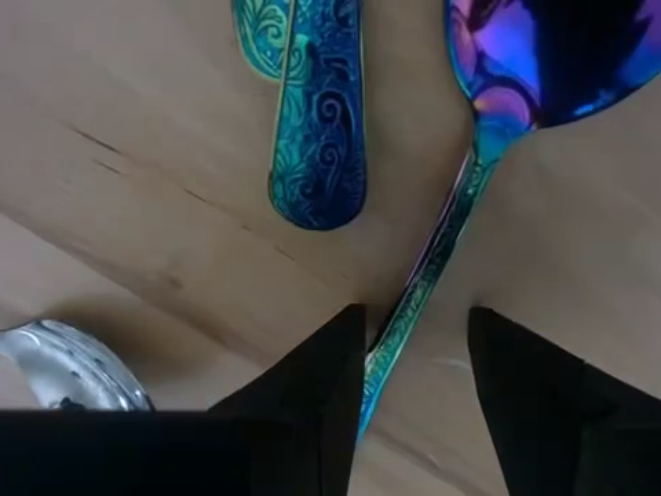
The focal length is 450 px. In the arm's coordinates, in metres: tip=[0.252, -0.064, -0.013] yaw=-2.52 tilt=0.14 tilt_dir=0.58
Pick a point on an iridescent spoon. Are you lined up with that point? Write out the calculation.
Iridescent spoon: at (552, 57)
Going straight down, the gripper lands at: (427, 322)
Error right in the picture ≈ 0.022 m
Error up in the picture ≈ 0.060 m
Picture right, in the arm's axes = (cos(yaw), sin(yaw)) = (cos(-2.52), sin(-2.52)) = (-0.813, -0.582)
Picture up, in the arm's axes = (-sin(yaw), cos(yaw)) = (0.582, -0.813)
Move = error right · picture right + error up · picture up = 0.022 · (-0.813, -0.582) + 0.060 · (0.582, -0.813) = (0.017, -0.062) m
New position = tip + move = (0.252, -0.064) + (0.017, -0.062) = (0.269, -0.126) m
Distance to move = √(0.017² + (-0.062)²) = 0.064 m
Lined up (within 0.02 m)? 0.064 ≥ 0.02, so no
